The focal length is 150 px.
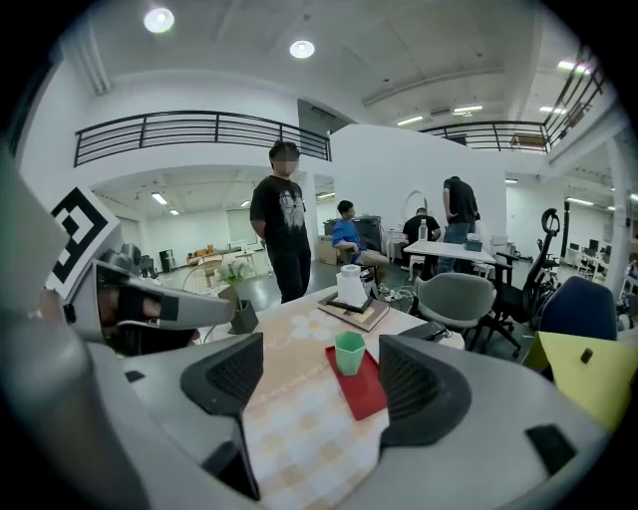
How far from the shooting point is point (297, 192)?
1058 millimetres

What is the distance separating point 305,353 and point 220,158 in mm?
3163

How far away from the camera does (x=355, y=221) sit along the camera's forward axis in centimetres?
280.6

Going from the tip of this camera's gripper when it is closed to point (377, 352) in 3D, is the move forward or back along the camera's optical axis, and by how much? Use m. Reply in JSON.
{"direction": "forward", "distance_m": 0.239}

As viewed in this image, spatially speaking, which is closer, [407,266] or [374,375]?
[374,375]

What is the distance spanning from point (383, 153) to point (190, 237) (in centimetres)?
586.9

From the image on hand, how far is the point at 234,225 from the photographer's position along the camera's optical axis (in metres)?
4.65

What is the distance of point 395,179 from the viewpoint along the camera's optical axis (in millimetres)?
2742

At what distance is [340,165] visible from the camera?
3505mm

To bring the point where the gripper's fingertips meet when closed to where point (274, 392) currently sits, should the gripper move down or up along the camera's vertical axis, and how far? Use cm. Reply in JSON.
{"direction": "down", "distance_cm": 23.1}

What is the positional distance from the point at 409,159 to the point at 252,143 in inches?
124.12

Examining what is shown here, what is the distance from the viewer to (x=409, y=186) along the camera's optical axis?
259.5cm

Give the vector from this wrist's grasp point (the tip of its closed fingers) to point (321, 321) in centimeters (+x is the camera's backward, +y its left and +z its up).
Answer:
(-39.8, -1.2, -16.5)

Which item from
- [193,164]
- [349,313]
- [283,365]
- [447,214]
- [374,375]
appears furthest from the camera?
[193,164]

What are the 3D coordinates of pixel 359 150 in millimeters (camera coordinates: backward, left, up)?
(-3062, -936, 2569)

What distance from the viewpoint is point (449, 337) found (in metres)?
0.33

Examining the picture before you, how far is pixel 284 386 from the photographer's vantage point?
0.871ft

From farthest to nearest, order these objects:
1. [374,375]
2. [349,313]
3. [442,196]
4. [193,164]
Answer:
[442,196], [193,164], [349,313], [374,375]

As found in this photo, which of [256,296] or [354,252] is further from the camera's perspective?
[256,296]

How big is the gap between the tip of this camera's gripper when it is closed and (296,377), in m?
0.29

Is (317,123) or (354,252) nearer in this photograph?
(354,252)

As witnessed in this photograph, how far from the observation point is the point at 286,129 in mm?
2868

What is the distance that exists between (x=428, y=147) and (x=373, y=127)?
52.45 inches

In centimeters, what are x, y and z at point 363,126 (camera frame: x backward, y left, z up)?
(-279.8, -102.6, 314.7)

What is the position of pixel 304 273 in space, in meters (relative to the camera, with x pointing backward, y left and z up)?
(-1.159, 0.119, -0.113)

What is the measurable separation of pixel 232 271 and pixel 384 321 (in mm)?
561

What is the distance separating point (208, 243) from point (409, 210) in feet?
18.70
